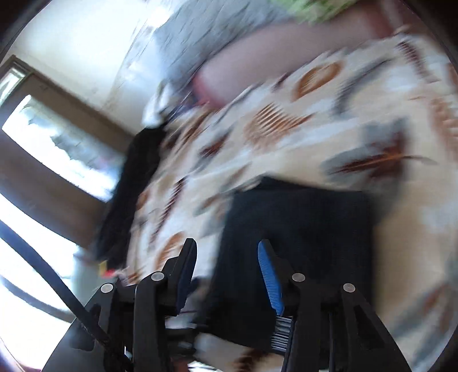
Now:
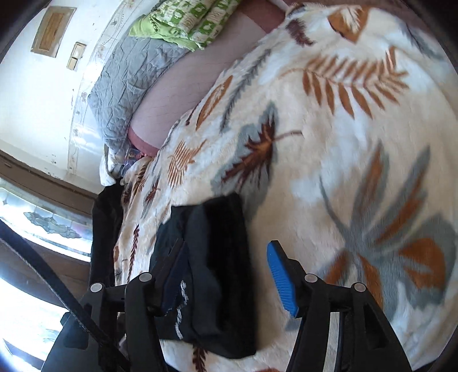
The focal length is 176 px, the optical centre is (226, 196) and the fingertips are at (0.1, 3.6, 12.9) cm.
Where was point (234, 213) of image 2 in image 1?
[360, 211]
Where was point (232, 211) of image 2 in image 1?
[358, 208]
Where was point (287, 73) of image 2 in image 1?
[419, 98]
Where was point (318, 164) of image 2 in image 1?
[449, 202]
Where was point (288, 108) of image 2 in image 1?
[424, 133]
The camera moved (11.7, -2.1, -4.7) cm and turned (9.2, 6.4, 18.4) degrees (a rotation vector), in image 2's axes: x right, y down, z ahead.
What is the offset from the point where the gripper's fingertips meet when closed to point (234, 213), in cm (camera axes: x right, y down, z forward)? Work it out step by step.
In image 1: (360, 211)
Lens distortion: too large to triangulate
Depth by eye ≈ 18.4 cm
Right of the camera = (x - centre x) × depth / focal length = (234 - 226) × 18.4 / 176 = 0.8 cm
Down from the camera = (y - centre y) × depth / focal length = (213 - 196) × 18.4 / 176 = 1.8 cm
Offset = (right, down, depth) - fingertips = (0.8, 1.8, 18.4) - (0.1, 3.6, 12.9) = (0.7, -1.8, 5.5) cm
Would the fingertips close on that exact spot? no
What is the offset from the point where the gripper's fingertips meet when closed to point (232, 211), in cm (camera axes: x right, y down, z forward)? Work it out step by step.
In image 1: (358, 208)
Lens distortion: too large to triangulate
Depth by eye ≈ 18.4 cm
Right of the camera = (x - centre x) × depth / focal length = (232 - 226) × 18.4 / 176 = 0.6 cm
Down from the camera = (y - centre y) × depth / focal length = (211 - 196) × 18.4 / 176 = 1.6 cm
Offset = (right, down, depth) - fingertips = (0.6, 1.6, 18.4) - (0.1, 3.6, 12.9) = (0.5, -2.0, 5.5) cm
Would the fingertips close on that exact spot? no
